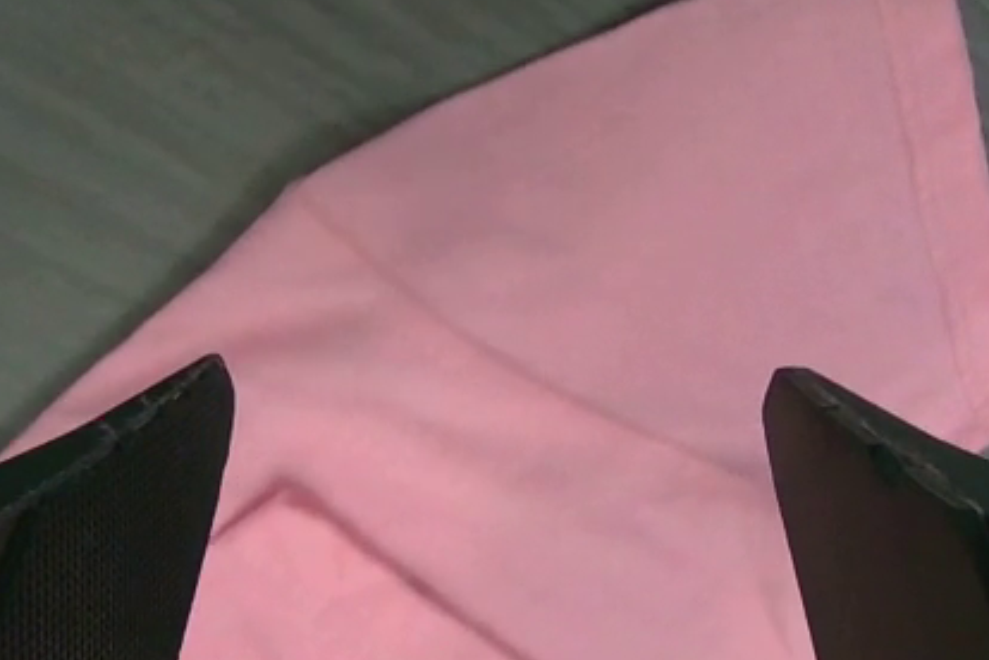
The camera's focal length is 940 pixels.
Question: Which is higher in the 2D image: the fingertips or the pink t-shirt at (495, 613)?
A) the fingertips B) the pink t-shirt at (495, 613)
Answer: A) the fingertips

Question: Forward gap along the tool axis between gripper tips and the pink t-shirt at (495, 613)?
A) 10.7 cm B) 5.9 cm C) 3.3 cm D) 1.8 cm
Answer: D) 1.8 cm

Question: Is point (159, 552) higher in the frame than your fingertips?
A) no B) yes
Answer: A) no

